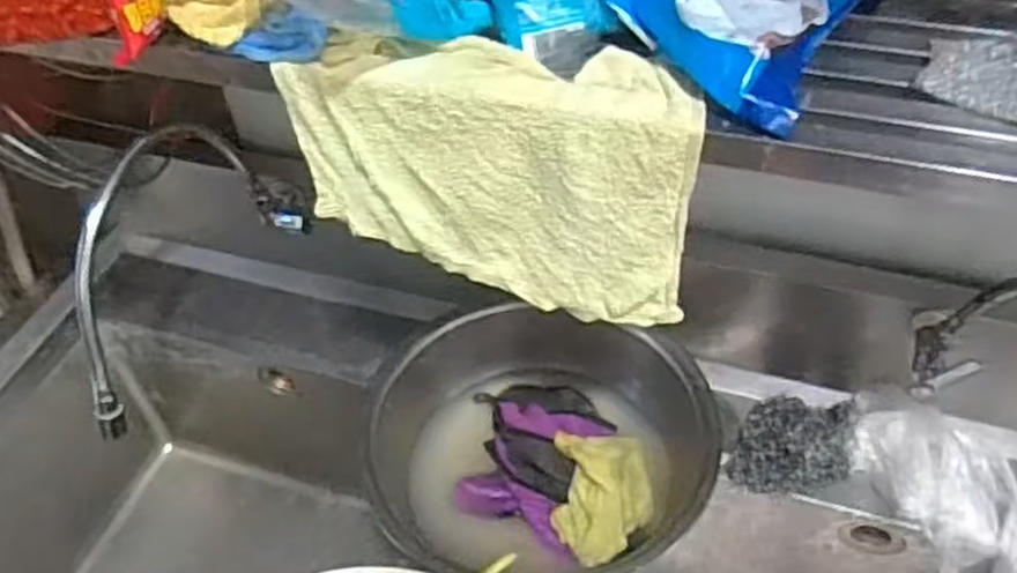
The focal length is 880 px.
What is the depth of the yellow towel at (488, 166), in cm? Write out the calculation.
Edge pixels: (270, 74), (706, 115)
Actual size ~ 30.6 cm
Size in pixels = sqrt((706 - 270)**2 + (115 - 74)**2) = 438 px
Depth = focal length * actual size / size in pixels = 880 * 30.6 / 438 = 61.5 cm
